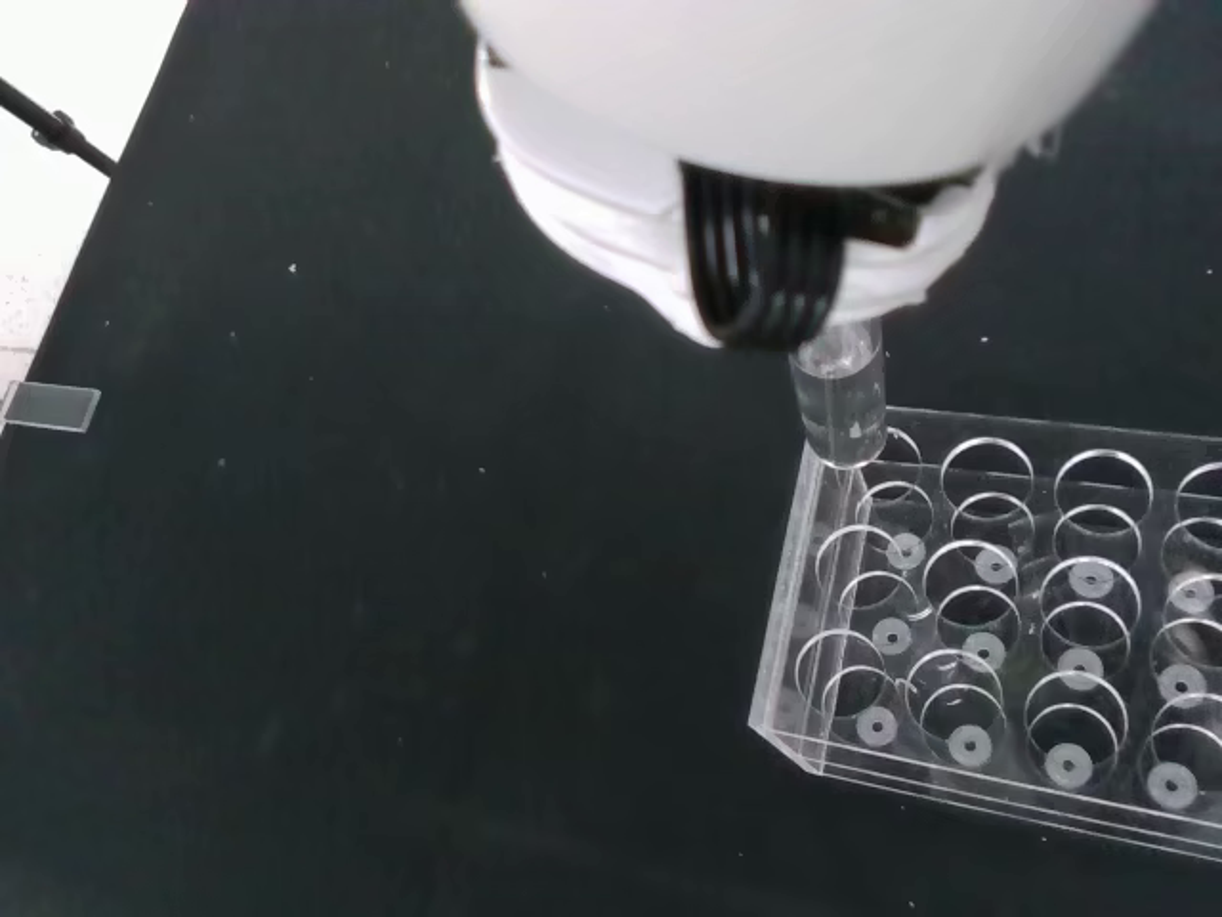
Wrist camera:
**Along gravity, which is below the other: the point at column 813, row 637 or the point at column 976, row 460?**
The point at column 976, row 460

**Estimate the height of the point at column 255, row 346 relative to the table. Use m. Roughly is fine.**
0.00 m

